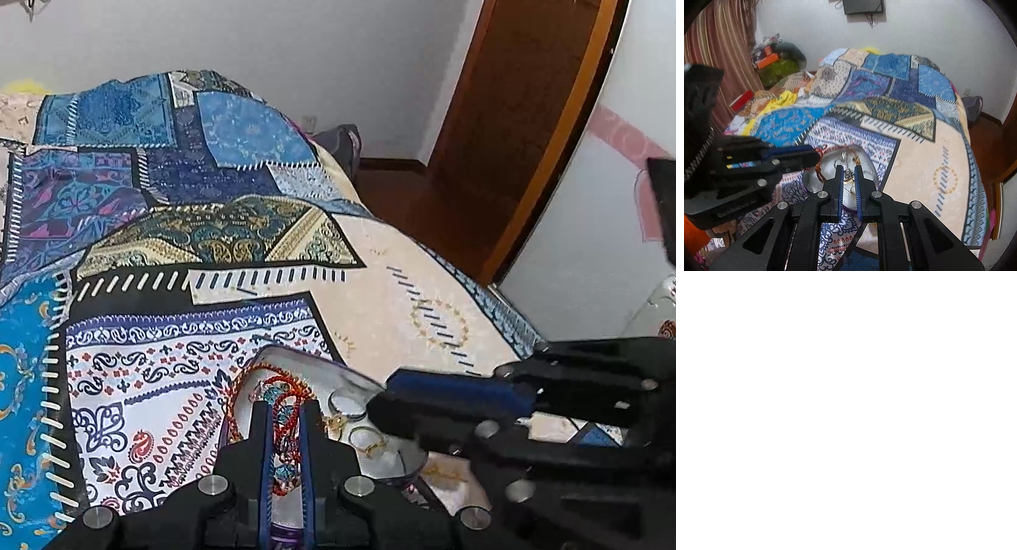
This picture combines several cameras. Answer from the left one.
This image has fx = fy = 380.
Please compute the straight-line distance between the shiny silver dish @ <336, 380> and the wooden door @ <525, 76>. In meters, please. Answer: 1.915 meters
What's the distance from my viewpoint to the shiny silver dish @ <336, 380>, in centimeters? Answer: 19.5 centimeters
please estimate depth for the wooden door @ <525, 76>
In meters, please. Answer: 1.494 meters
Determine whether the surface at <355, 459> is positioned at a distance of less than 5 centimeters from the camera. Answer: No
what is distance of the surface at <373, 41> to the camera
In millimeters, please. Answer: 1551 millimeters
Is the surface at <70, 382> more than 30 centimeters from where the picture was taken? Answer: No
